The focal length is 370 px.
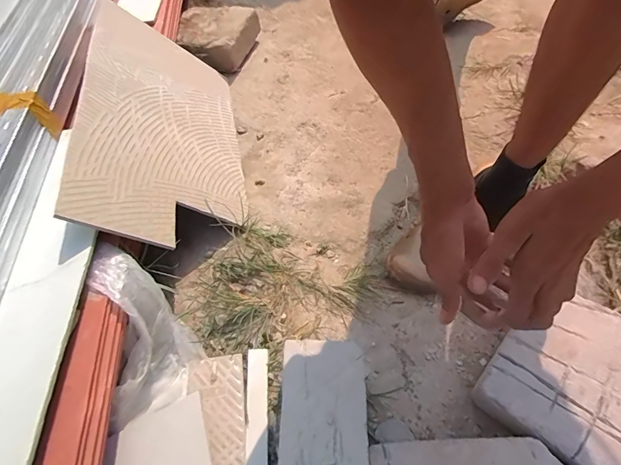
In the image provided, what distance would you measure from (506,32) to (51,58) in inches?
38.95

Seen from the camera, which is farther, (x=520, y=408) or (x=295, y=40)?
(x=295, y=40)

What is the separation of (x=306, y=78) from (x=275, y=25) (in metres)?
0.31

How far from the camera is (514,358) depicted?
0.49 meters

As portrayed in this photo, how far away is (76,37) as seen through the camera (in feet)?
2.45

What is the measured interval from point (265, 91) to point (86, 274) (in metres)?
0.65

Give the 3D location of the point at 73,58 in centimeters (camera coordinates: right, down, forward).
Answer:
(-46.5, -34.1, 71.8)

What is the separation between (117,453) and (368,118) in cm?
76.1

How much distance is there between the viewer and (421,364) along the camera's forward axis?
0.57m

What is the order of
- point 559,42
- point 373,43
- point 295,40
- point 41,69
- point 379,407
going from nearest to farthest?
1. point 373,43
2. point 559,42
3. point 379,407
4. point 41,69
5. point 295,40

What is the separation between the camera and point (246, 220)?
710 mm

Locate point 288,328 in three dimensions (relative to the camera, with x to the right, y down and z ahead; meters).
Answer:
(-0.036, 0.158, 0.598)

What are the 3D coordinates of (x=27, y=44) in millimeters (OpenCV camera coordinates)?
(-532, -354, 689)

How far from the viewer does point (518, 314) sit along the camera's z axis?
1.191ft

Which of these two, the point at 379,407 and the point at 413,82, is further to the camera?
the point at 379,407

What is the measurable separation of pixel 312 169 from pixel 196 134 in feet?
0.82

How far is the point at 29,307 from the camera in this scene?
0.45 metres

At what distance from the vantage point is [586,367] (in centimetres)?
46.3

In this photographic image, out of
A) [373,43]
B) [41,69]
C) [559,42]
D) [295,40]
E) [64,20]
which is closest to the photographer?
[373,43]

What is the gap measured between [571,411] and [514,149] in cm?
34.0

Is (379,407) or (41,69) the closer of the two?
(379,407)

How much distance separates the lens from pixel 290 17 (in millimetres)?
1138

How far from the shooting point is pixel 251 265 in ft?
2.13
